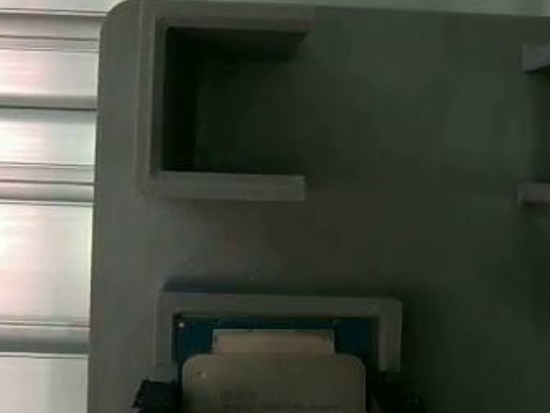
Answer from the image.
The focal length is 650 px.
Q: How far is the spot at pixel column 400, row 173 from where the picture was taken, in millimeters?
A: The camera is 168 mm from the spot at pixel column 400, row 173.
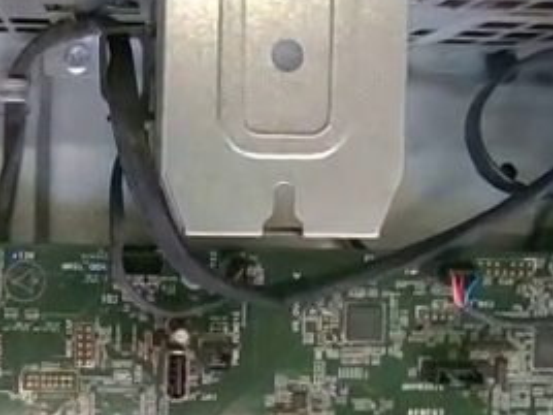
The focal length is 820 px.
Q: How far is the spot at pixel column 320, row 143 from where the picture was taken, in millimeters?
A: The camera is 167 mm from the spot at pixel column 320, row 143.
